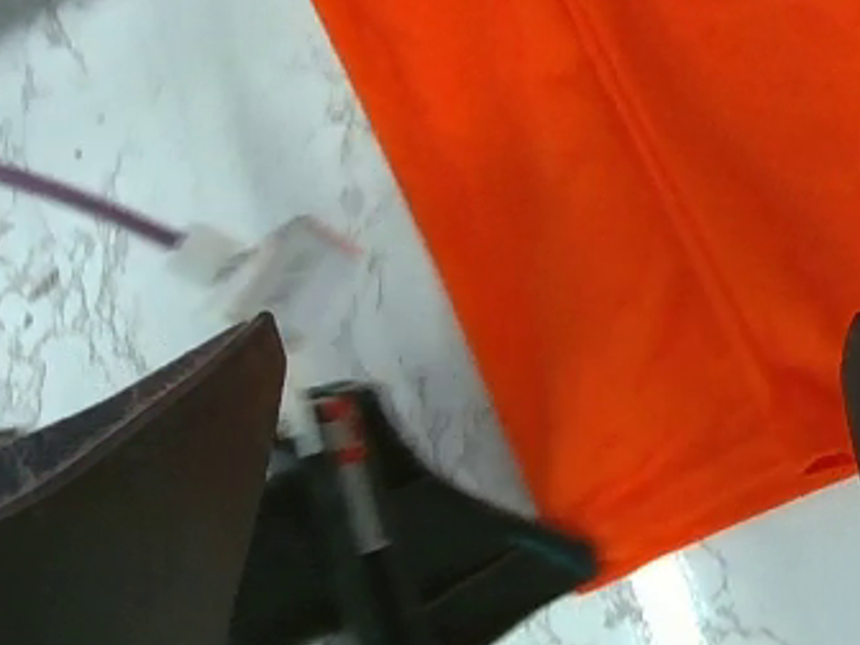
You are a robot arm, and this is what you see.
Is the orange shirt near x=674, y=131 on the gripper's right or left side?
=> right
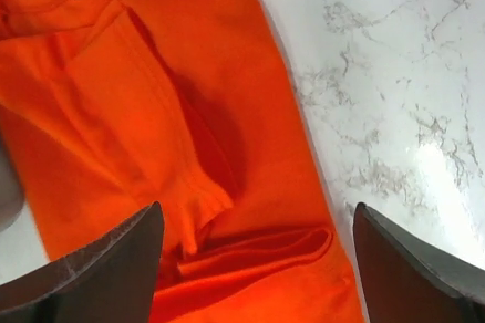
Is the orange cloth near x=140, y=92 on the gripper's right or left side?
=> left
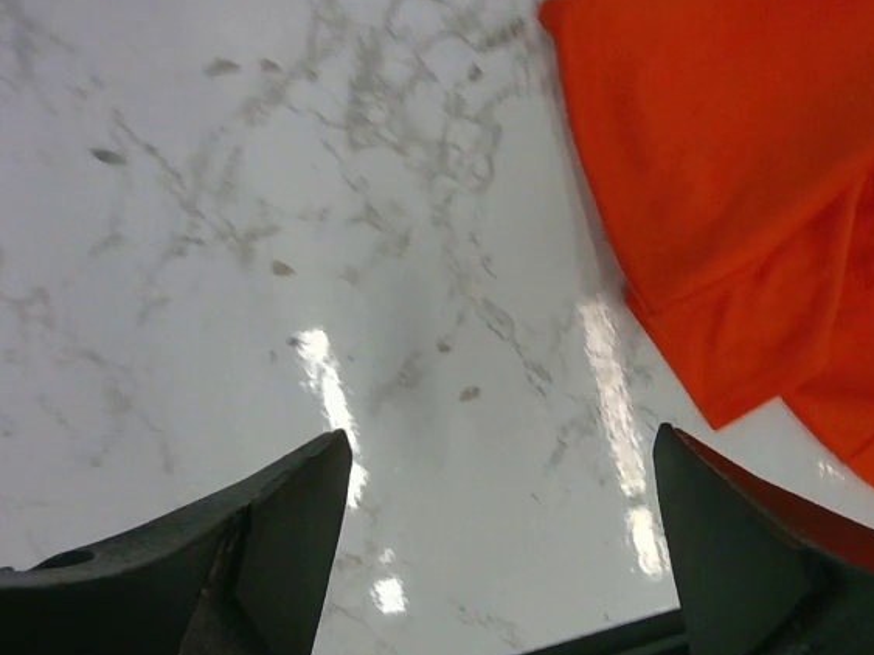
Is the orange cloth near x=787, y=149 on the gripper's right or left side?
=> right
